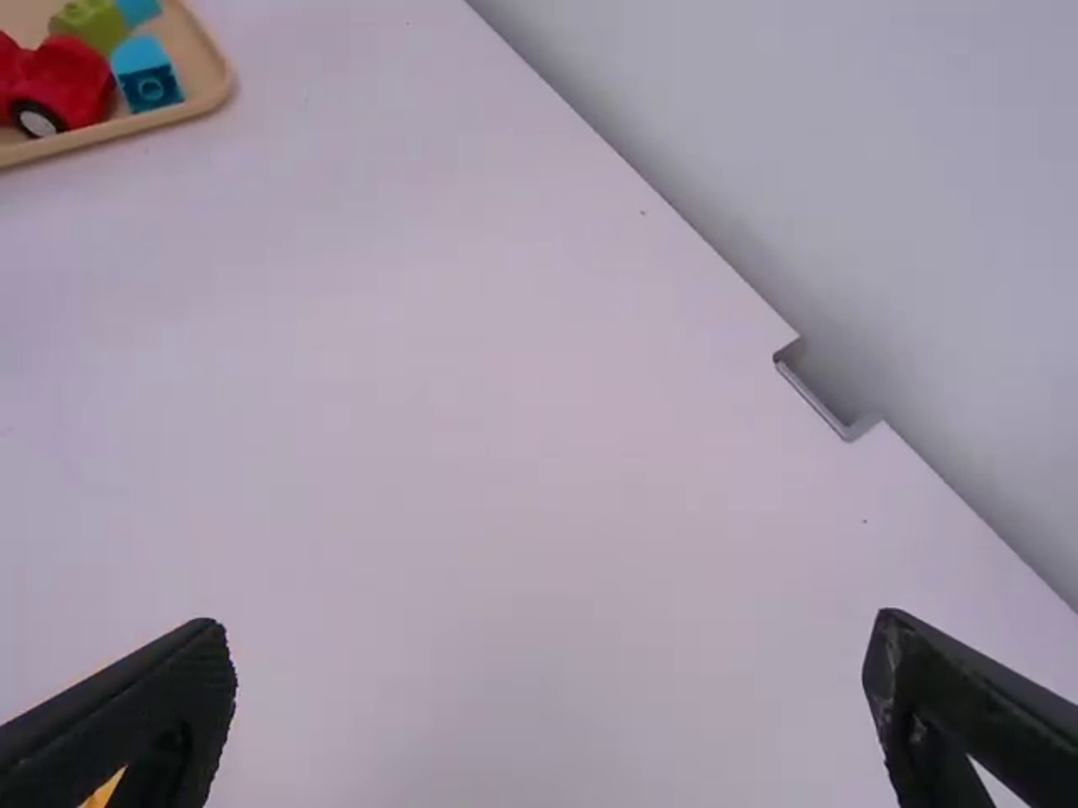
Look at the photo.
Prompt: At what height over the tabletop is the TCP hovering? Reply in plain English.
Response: To bring its tips level with the tabletop, the hand must descend 19.4 cm.

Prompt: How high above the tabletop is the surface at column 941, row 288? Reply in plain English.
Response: Relative to the tabletop, the height of the surface at column 941, row 288 is 6.4 cm.

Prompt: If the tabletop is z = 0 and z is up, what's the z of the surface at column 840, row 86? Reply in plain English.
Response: Relative to the tabletop, the height of the surface at column 840, row 86 is 11.0 cm.

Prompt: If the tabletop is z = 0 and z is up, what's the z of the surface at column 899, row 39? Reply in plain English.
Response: Relative to the tabletop, the height of the surface at column 899, row 39 is 14.2 cm.

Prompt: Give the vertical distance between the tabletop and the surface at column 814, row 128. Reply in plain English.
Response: Measured up from the tabletop, the surface at column 814, row 128 is at 8.5 cm.

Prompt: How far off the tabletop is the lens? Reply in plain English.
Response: The lens's height over the tabletop is 29.3 cm.

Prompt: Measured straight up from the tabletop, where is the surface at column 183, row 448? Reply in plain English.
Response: Measured up from the tabletop, the surface at column 183, row 448 is at 0.0 cm.

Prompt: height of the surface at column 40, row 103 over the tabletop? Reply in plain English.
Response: Measured up from the tabletop, the surface at column 40, row 103 is at 2.6 cm.

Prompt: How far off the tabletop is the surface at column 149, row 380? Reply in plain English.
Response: Relative to the tabletop, the height of the surface at column 149, row 380 is 0.0 cm.

